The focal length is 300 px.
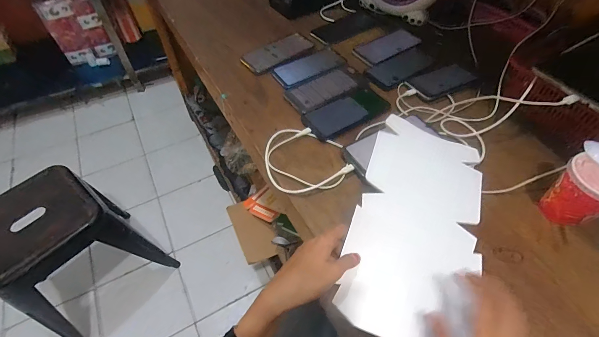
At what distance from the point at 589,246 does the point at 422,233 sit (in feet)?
0.728

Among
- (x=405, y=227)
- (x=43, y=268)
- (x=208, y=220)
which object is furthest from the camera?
(x=208, y=220)

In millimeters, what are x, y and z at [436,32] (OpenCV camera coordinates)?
(324, -321, 719)

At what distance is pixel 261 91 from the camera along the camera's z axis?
24.25 inches

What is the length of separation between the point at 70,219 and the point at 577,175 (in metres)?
1.080

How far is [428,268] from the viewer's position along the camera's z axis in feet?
1.284

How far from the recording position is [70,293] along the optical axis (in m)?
1.111

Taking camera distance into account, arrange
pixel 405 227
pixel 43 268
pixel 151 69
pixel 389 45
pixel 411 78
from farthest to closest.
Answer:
1. pixel 151 69
2. pixel 43 268
3. pixel 389 45
4. pixel 411 78
5. pixel 405 227

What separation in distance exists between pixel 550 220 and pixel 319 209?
1.059 ft

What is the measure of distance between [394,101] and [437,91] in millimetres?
93

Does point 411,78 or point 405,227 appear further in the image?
point 411,78

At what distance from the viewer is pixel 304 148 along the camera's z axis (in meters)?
0.521

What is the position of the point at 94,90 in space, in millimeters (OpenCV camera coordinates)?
(-1094, -413, 1619)

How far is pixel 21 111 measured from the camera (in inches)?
59.94

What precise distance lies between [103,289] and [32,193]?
1.518ft

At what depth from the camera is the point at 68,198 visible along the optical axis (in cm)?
84.8

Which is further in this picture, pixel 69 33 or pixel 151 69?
pixel 151 69

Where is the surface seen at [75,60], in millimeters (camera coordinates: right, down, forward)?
(-1134, -548, 1539)

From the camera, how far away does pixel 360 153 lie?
50.0 cm

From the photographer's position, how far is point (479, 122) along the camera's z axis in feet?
1.814

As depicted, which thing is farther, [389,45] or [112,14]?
[112,14]

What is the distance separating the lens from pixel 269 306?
323 mm

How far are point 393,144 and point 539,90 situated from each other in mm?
245
